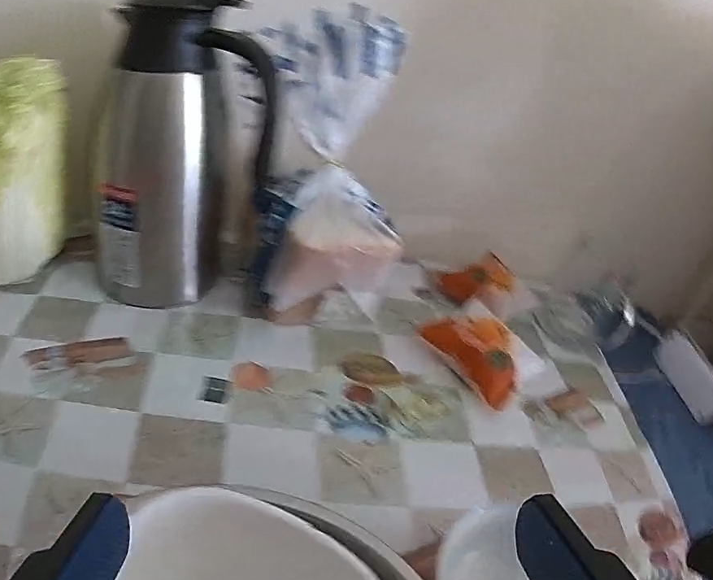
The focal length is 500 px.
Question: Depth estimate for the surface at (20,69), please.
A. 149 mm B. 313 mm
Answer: B

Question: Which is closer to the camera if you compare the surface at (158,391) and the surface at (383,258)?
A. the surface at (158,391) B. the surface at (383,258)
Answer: A

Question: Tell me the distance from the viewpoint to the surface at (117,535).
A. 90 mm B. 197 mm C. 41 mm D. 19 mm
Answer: A

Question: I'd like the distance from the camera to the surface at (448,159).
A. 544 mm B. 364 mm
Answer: A

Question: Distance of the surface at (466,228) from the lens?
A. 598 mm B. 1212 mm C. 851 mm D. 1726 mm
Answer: A

